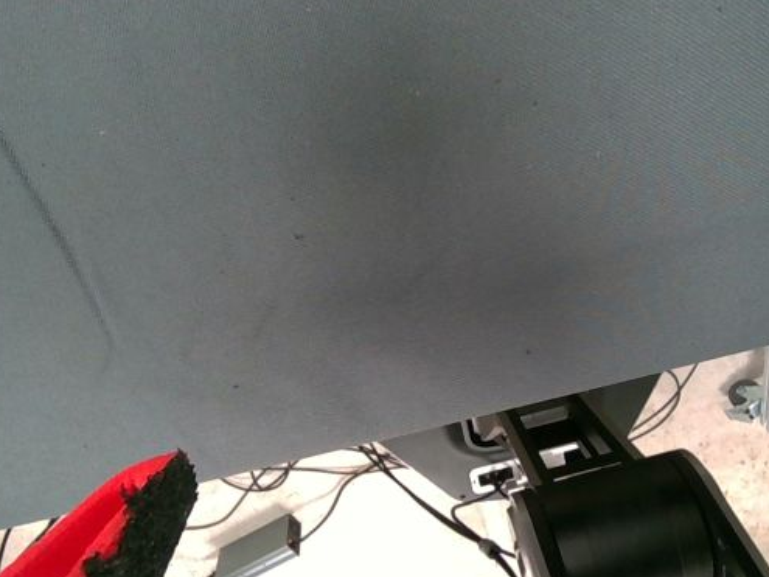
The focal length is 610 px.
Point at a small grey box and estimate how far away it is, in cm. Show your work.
Location: (263, 549)
Endpoints: (214, 575), (300, 530)
Size in the image = √((300 − 214)² + (575 − 530)²) = 97 px
True size ≈ 22.9 cm
Distance = focal length × true size ÷ size in the image = 610 × 22.9 ÷ 97 = 144.0 cm
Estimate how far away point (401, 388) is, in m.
0.227
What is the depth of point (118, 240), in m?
0.184
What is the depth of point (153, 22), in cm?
15.7
